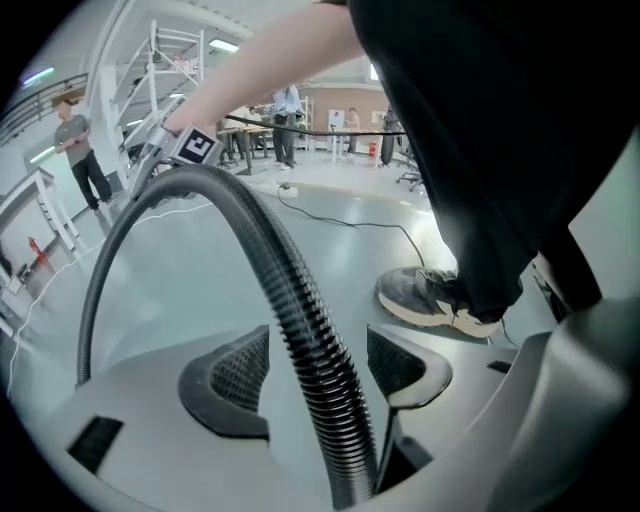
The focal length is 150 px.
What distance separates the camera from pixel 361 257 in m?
0.39

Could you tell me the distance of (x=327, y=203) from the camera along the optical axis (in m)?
0.61

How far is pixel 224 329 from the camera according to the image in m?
0.23

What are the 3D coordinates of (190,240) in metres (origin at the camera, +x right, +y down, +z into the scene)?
(-0.420, -0.045, 0.402)

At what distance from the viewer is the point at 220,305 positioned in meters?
0.26

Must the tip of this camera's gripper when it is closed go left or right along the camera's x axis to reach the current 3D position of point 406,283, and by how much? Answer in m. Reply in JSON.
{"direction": "right", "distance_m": 0.154}

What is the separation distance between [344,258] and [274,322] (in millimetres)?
223

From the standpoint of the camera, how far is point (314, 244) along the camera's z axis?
0.41m

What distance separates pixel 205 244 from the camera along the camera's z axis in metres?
0.39

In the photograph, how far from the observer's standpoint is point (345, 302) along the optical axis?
29.1 centimetres

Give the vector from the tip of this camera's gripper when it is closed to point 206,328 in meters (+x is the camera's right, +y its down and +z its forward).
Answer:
(-0.216, 0.083, 0.113)

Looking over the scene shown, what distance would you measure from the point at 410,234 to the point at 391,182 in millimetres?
2285

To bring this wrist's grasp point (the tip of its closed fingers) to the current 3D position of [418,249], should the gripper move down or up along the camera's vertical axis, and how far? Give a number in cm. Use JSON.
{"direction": "up", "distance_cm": 6.9}

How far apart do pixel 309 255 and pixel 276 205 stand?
319 mm

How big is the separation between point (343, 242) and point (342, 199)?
31.3cm

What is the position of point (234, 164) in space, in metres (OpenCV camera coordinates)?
(-1.874, -1.973, 2.771)

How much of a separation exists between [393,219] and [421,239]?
136 millimetres

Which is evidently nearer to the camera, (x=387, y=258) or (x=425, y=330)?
(x=425, y=330)

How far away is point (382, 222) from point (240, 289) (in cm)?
49.9

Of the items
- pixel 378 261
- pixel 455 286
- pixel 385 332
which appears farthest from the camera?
pixel 378 261

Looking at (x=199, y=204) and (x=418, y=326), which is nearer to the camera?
(x=418, y=326)

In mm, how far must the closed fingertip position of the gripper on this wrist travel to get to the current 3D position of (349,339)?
166

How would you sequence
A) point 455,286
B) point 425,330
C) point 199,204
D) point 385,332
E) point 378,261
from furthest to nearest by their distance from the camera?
point 199,204
point 378,261
point 425,330
point 455,286
point 385,332

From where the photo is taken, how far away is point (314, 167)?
273.9 cm

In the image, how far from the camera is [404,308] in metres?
0.25

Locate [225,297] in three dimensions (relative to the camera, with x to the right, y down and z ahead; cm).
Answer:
(-19.4, 8.9, 27.5)

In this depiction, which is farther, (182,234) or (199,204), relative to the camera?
(199,204)
